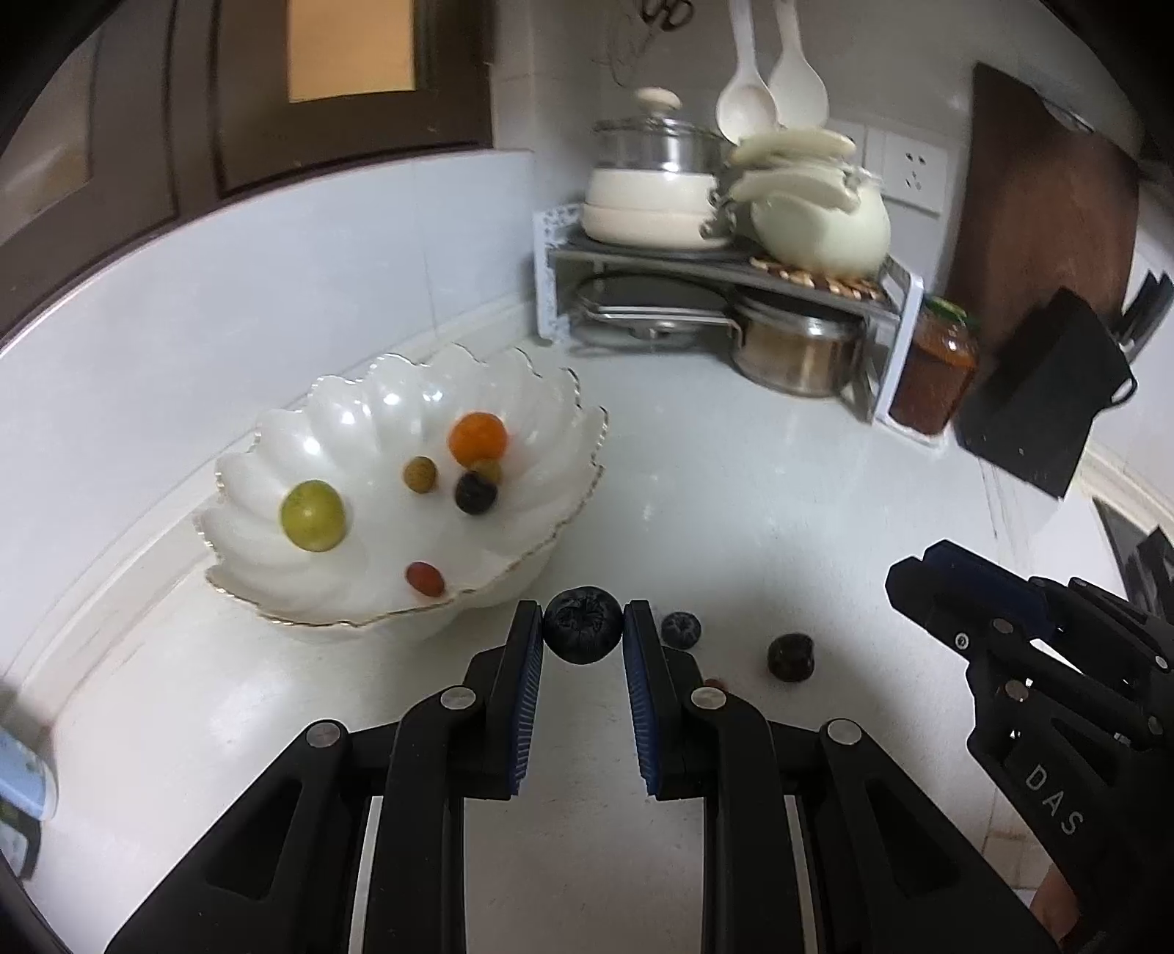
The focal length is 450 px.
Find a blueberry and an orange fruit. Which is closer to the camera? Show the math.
Blueberry: pixel (582, 624), depth ≈ 11.3 cm
Orange fruit: pixel (478, 438), depth ≈ 32.5 cm
Comparison: 11.3 < 32.5
Answer: blueberry
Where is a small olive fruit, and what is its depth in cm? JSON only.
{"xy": [420, 473], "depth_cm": 31.3}
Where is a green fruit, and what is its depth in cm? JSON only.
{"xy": [312, 515], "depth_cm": 25.6}
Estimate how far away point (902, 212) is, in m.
0.36
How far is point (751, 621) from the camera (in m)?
0.25
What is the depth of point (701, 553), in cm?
28.8
